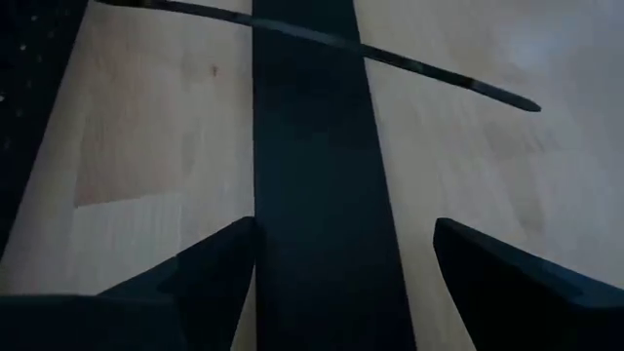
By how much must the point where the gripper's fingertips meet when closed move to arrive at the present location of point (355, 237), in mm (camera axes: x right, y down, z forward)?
(4, 3, 5)

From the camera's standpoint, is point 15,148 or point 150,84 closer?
point 15,148

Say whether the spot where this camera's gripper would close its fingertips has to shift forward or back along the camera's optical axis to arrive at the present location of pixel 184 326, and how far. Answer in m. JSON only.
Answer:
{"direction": "back", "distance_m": 0.047}

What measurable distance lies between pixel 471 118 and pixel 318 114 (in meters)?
0.069

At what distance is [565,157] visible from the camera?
5.26 inches

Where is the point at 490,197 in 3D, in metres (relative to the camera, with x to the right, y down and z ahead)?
(0.070, 0.008, 0.126)

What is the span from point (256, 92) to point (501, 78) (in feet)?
0.379

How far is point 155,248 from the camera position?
0.118m

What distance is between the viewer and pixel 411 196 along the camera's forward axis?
12.6 centimetres

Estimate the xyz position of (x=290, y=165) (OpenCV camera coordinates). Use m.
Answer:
(-0.010, -0.005, 0.124)

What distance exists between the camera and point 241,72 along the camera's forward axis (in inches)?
5.98

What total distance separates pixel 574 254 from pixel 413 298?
0.064 m

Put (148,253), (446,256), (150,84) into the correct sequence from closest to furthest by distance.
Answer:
(446,256)
(148,253)
(150,84)

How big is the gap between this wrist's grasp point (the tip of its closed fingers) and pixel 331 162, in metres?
0.029

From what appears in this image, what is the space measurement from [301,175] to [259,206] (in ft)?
0.064

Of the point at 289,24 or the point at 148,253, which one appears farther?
the point at 289,24

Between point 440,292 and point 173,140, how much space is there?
0.123m

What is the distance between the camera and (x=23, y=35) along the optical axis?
13.0 centimetres

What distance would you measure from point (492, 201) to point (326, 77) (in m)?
0.087

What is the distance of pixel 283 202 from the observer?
0.118 meters

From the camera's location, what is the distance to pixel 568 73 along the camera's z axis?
0.498ft

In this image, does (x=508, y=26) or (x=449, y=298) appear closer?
(x=449, y=298)

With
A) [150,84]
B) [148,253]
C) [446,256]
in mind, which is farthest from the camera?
[150,84]

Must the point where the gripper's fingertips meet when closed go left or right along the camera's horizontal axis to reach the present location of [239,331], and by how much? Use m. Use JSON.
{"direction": "left", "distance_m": 0.036}

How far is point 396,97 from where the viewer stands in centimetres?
14.5

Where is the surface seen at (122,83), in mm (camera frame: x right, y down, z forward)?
(-92, -44, 149)

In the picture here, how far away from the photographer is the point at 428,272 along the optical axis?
0.115 m
